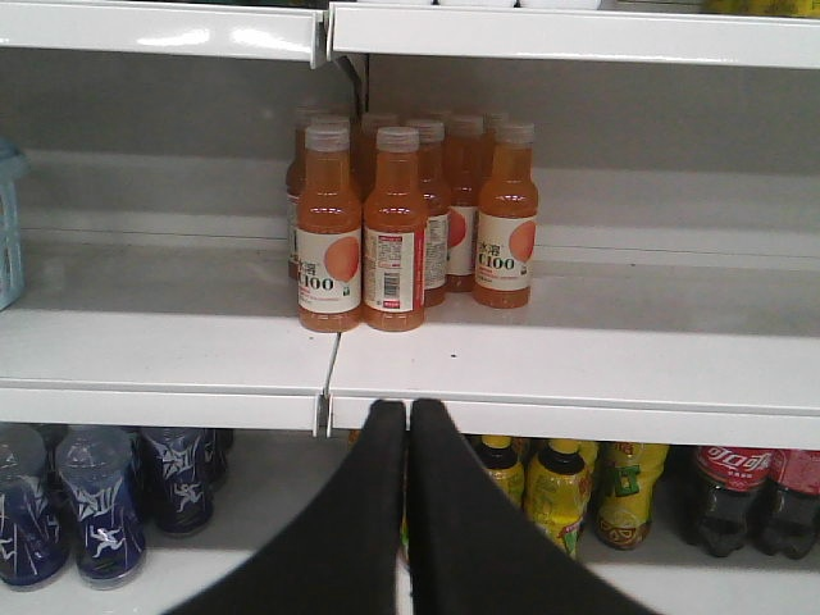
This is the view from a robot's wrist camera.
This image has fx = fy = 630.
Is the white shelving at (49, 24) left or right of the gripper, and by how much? Left 0.229 metres.
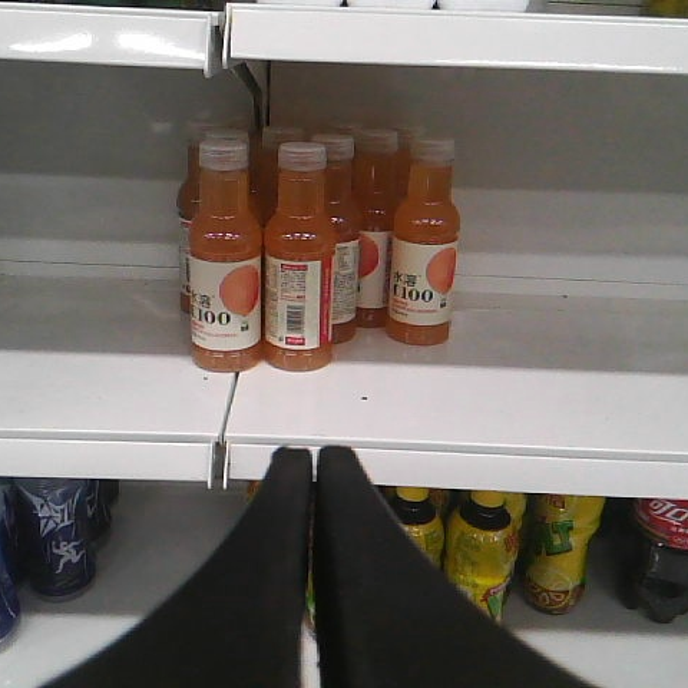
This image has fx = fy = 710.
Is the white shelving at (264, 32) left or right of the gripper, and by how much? Left 0.025 metres.
